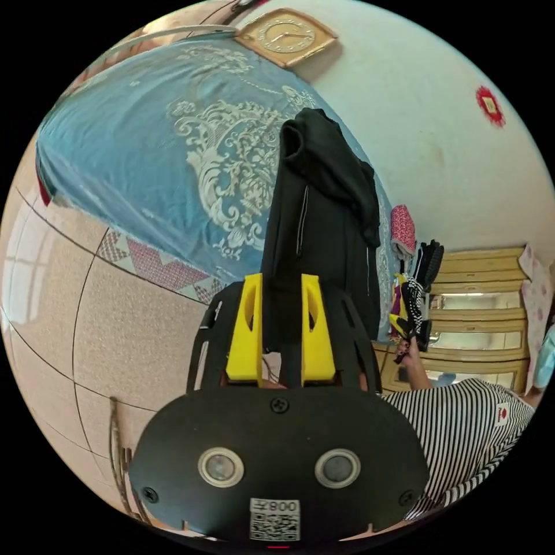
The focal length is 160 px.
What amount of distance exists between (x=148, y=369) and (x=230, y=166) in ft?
3.26

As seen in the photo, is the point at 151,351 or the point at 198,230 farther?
the point at 151,351

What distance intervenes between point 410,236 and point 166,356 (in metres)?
1.95

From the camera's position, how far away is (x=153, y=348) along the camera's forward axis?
2.165 feet

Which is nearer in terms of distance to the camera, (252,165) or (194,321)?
(252,165)

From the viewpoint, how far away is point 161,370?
2.197ft

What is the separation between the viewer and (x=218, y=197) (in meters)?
0.26

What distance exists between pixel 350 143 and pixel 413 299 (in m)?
1.12

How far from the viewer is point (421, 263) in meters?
1.21

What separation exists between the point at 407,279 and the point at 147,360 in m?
1.78

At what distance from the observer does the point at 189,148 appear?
0.21 metres

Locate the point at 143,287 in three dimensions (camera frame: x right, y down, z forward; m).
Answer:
(-0.686, 0.026, 0.645)

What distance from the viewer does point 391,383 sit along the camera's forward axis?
1668 mm

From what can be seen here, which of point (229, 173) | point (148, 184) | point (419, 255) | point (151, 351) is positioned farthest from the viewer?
point (419, 255)

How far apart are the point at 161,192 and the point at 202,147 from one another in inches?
4.97

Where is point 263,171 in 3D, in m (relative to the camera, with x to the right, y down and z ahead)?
(-0.036, -0.265, 0.334)

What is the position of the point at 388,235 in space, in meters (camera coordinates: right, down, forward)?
(0.833, -0.360, 1.035)

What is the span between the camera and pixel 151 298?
26.44 inches

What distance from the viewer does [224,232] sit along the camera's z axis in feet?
0.95

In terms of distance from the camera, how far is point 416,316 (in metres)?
0.87

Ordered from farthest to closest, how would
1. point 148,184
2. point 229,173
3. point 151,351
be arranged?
point 151,351 > point 229,173 > point 148,184

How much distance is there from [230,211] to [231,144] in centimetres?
17.3

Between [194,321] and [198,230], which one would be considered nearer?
[198,230]
